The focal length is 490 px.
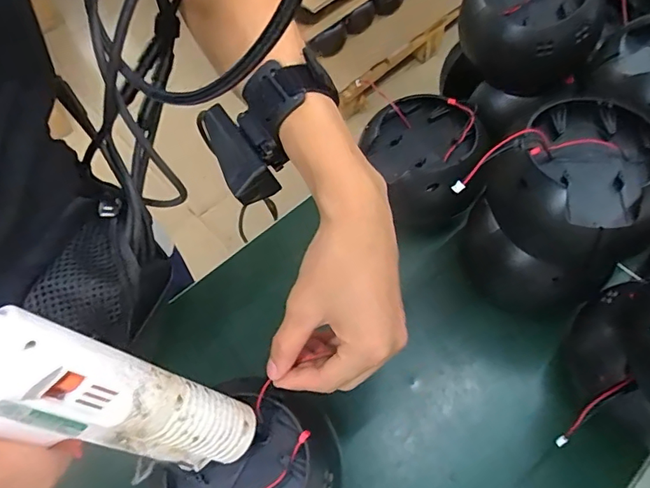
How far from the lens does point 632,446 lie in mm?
363

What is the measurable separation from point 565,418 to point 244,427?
0.850 feet

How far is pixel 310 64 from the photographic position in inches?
12.15

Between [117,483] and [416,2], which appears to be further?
[416,2]

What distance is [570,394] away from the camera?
0.399 meters

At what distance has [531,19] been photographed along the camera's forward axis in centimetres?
44.7

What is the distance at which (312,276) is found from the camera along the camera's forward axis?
298mm

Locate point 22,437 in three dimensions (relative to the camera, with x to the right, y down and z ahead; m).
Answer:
(-0.150, 0.096, 0.257)

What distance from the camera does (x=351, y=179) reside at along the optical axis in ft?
0.966

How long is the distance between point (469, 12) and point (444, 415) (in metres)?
0.382

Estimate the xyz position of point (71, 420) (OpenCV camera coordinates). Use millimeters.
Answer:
(-131, 92, 267)

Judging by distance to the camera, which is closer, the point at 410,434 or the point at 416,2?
the point at 410,434

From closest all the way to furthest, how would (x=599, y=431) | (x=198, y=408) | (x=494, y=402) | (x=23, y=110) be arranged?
1. (x=23, y=110)
2. (x=198, y=408)
3. (x=599, y=431)
4. (x=494, y=402)

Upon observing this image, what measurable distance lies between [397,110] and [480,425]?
305mm

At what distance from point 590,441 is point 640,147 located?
227mm

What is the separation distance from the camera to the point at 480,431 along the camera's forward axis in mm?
408

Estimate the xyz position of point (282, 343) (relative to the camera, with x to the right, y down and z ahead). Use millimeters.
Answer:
(-26, 63, 316)

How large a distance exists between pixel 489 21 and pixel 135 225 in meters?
0.375

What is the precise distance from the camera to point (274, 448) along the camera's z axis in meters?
0.352

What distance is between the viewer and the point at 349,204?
11.49 inches

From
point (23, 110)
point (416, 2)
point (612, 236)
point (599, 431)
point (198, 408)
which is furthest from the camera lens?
point (416, 2)

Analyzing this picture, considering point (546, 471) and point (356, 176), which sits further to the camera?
point (546, 471)

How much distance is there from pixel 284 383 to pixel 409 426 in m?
0.147
